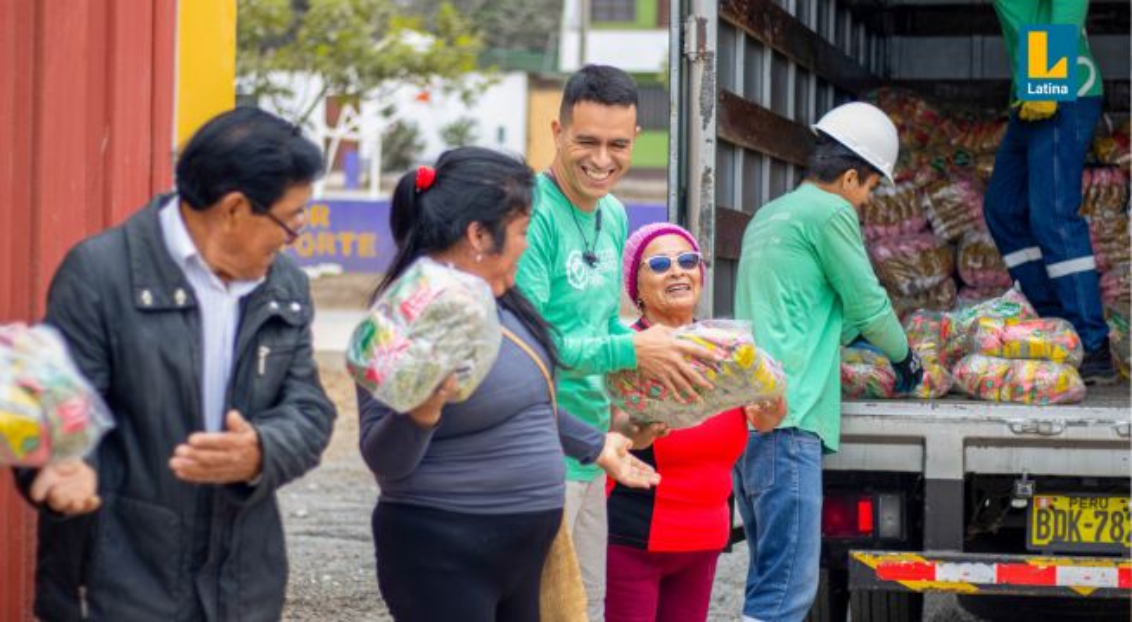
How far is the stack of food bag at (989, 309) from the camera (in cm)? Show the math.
Edge pixels: (941, 343), (1031, 306)
Actual size ~ 31.6 cm
Apparent size = sqrt((1031 - 941)**2 + (343 - 306)**2) = 97 px
Focal length ~ 1850 px
Depth = focal length * actual size / apparent size = 1850 * 31.6 / 97 = 602.7 cm
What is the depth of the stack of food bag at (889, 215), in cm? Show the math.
Edge pixels: (860, 217), (923, 204)
Actual size ~ 26.0 cm
Apparent size = sqrt((923 - 860)**2 + (217 - 204)**2) = 64 px
Depth = focal length * actual size / apparent size = 1850 * 26.0 / 64 = 751.6 cm
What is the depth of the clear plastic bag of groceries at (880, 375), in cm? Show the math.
Edge pixels: (841, 373), (950, 370)
Actual size ~ 33.0 cm
Apparent size = sqrt((950 - 841)**2 + (373 - 370)**2) = 109 px
Depth = focal length * actual size / apparent size = 1850 * 33.0 / 109 = 560.1 cm
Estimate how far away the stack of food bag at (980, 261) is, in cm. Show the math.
Edge pixels: (965, 234), (994, 293)
Actual size ~ 26.4 cm
Apparent size = sqrt((994 - 965)**2 + (293 - 234)**2) = 66 px
Depth = focal length * actual size / apparent size = 1850 * 26.4 / 66 = 740.0 cm
